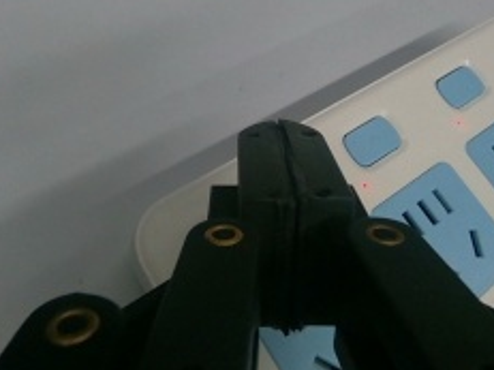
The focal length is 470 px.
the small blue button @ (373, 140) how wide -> 11mm
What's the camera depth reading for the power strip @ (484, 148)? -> 144mm
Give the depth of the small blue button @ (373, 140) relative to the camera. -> 137mm
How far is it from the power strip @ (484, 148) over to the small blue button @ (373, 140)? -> 38mm
